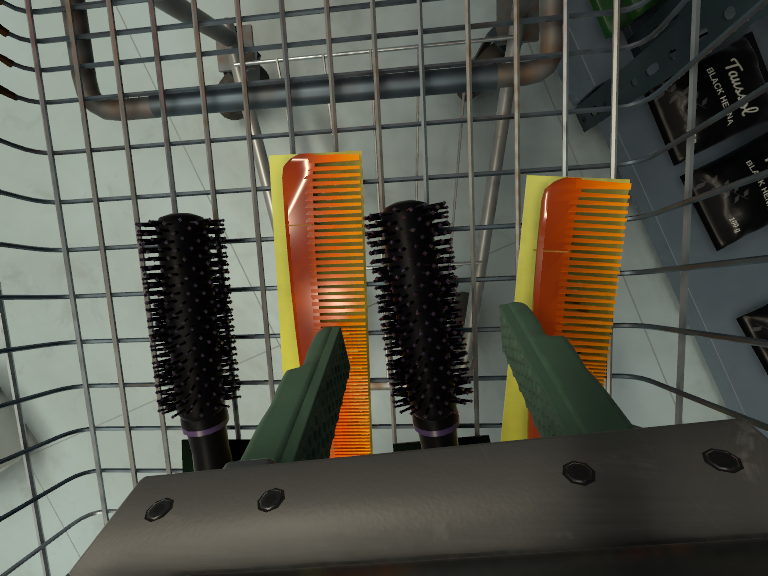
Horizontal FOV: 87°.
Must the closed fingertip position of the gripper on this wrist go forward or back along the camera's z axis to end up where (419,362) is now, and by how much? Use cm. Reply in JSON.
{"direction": "forward", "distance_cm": 2.7}

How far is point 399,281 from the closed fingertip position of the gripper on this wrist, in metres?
0.041

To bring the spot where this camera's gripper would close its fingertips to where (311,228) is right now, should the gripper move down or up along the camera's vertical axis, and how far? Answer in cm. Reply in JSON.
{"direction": "up", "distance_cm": 5.3}

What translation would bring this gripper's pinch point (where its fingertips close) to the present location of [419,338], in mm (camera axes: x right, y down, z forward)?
(2, 5, 34)

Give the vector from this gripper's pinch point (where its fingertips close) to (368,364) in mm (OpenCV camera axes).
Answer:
(-24, 25, 72)

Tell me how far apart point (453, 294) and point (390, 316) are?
3.3cm

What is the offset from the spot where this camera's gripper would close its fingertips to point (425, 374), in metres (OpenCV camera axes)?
(0.005, 0.023, 0.036)

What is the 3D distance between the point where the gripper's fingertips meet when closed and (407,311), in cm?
3.5

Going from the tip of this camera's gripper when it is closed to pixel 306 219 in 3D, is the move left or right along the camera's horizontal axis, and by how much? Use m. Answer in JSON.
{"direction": "left", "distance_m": 0.058}

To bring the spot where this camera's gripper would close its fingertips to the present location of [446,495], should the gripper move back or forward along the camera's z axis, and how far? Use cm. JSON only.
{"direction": "back", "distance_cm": 9.8}

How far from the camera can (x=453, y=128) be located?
67.6 centimetres

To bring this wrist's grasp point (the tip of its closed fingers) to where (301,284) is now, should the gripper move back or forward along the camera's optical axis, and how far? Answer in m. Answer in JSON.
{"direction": "forward", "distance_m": 0.065}

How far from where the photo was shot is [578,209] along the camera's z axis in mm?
209

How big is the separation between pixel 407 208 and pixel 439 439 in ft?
0.384

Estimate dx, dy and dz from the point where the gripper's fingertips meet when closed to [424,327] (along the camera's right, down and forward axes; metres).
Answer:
(0.005, -0.001, 0.033)

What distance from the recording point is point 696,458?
62 millimetres

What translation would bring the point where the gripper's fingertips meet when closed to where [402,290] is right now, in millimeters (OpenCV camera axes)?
(-6, -19, 34)

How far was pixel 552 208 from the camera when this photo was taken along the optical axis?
0.210 meters

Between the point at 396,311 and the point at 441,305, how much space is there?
2.3cm

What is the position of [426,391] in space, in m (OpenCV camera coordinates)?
(0.021, 0.051, 0.199)
